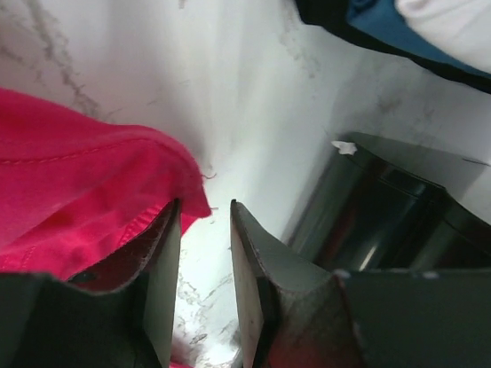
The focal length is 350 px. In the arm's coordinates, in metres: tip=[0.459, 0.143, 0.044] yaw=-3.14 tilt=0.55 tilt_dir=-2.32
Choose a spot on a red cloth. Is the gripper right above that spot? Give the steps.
Red cloth: pixel (39, 186)
Where the gripper would land: (191, 191)
Offset right in the picture ≈ -0.059 m
Offset up in the picture ≈ 0.030 m
Picture right, in the arm's axes = (cos(yaw), sin(yaw)) = (cos(-3.14), sin(-3.14)) = (-1.000, -0.002)
Picture up, in the arm's axes = (-sin(yaw), cos(yaw)) = (0.002, -1.000)
Move = offset right × picture right + offset up × picture up = -0.059 × (-1.000, -0.002) + 0.030 × (0.002, -1.000) = (0.059, -0.030) m
New position = tip + move = (0.459, 0.143) + (0.059, -0.030) = (0.518, 0.113) m
Distance to move = √(0.059² + (-0.030)²) = 0.066 m
Lined up (within 0.02 m)? 0.066 ≥ 0.02, so no
